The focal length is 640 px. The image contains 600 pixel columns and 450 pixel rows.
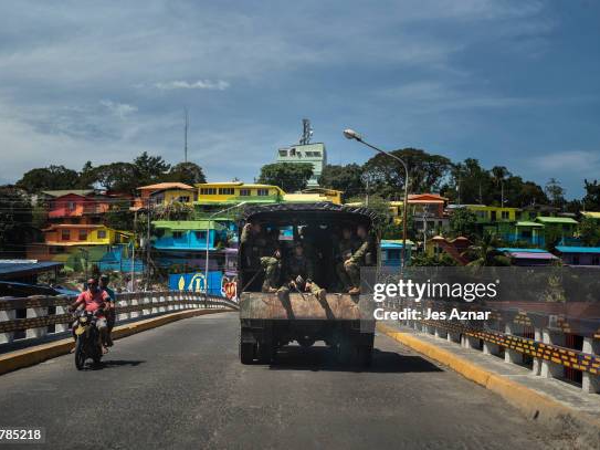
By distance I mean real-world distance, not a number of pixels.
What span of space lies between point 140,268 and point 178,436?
67.5 meters

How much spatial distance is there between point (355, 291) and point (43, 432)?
20.9ft

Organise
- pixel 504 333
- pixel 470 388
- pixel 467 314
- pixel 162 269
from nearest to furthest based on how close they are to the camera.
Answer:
pixel 470 388 → pixel 504 333 → pixel 467 314 → pixel 162 269

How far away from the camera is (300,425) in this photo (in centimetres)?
708

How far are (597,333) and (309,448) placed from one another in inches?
169

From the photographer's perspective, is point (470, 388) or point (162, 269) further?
point (162, 269)

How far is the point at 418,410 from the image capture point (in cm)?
809

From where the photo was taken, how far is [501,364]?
11644mm

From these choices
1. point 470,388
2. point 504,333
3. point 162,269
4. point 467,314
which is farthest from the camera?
point 162,269

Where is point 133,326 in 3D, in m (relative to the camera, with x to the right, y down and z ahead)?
(-5.06, 3.08, 19.53)

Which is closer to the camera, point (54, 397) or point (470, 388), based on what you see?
point (54, 397)

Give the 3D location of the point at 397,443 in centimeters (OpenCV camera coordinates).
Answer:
(96, 216, 637)

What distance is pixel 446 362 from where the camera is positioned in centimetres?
1310

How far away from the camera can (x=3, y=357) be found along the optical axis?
10753mm

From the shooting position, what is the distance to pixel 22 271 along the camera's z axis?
3166 cm

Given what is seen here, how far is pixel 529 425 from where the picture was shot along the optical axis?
7.60m

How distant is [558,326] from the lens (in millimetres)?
9535

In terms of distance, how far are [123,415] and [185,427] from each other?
3.14 feet

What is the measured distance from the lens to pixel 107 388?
30.1 feet

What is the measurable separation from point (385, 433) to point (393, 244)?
65823 millimetres

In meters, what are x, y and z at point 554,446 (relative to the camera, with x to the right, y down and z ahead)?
(2.60, 2.26, 6.59)

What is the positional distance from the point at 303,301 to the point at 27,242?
6690 cm
